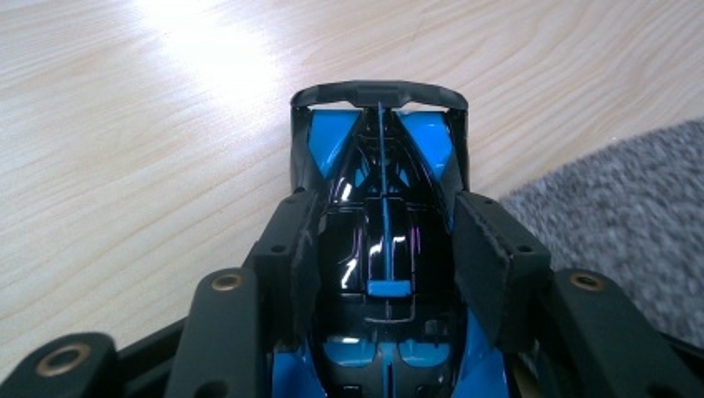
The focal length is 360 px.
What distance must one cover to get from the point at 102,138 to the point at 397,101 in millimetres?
140

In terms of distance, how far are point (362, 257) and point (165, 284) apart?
3.26 inches

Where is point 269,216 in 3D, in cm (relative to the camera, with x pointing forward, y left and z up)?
(14.7, 3.4, -0.7)

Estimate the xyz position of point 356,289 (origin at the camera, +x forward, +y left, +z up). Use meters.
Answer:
(0.086, -0.001, -0.021)

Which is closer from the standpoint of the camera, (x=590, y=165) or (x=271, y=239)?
(x=271, y=239)

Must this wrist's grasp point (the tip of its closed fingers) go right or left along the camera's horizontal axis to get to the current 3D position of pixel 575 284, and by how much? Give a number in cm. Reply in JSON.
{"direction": "right", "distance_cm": 3.1}

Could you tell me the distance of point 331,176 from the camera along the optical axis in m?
0.10

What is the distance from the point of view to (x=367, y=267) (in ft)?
0.28

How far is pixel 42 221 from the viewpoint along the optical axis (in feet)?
0.47

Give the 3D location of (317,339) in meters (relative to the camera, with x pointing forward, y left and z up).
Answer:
(0.085, 0.008, -0.033)

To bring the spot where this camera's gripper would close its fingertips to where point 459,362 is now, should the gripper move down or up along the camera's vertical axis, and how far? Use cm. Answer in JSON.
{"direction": "down", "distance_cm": 3.0}

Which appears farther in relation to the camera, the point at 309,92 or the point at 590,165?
the point at 590,165

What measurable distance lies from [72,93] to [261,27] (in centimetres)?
11.2

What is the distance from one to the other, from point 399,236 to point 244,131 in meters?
0.11

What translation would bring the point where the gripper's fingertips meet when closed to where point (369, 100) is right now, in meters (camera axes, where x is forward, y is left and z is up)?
(0.017, 0.003, 0.043)

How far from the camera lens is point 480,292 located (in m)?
0.08

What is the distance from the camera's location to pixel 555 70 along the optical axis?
212mm

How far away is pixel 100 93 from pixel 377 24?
0.17 m

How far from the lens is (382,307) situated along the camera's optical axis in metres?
0.08

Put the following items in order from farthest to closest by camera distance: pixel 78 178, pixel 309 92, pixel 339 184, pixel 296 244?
pixel 78 178
pixel 309 92
pixel 339 184
pixel 296 244

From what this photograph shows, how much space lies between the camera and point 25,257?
0.436 feet

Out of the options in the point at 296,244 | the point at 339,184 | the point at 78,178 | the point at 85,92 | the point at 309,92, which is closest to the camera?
the point at 296,244

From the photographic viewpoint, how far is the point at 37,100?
18.2 centimetres

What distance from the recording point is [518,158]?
0.559 ft

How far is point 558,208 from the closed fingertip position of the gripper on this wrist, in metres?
0.08
